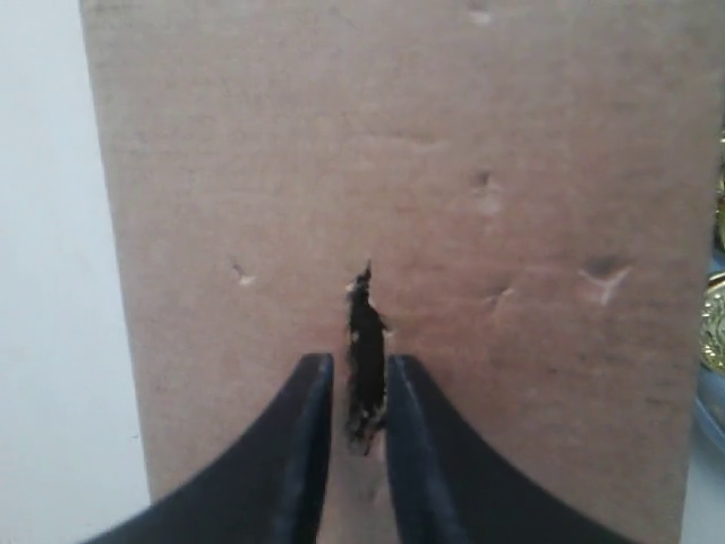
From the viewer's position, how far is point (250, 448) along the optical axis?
79 millimetres

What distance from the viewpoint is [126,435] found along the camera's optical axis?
1.011 feet

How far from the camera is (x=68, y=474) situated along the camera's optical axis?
331 millimetres

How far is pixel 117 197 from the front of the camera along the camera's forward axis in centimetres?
13.6

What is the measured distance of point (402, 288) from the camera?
0.380 feet

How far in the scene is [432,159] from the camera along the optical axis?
108mm

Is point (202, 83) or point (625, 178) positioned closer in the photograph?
point (625, 178)

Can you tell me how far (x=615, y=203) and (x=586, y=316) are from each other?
0.022 metres

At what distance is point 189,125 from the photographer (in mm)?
124

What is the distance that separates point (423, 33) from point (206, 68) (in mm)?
47

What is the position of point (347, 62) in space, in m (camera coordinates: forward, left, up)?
(0.109, 0.003, 0.036)

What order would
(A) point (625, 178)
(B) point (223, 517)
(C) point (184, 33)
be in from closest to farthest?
(B) point (223, 517), (A) point (625, 178), (C) point (184, 33)

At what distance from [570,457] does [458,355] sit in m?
0.030

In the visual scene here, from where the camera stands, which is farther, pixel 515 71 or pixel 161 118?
pixel 161 118

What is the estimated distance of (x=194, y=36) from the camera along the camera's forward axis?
0.118 m

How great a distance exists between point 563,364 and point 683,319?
0.073ft

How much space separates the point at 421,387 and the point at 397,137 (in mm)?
48

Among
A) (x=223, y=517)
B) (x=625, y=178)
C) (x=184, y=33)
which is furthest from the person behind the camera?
(x=184, y=33)

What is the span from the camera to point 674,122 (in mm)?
93

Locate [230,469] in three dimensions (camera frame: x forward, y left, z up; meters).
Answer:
(0.073, 0.017, -0.029)

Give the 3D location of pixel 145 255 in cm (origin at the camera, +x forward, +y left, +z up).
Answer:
(13.7, 5.3, -0.2)
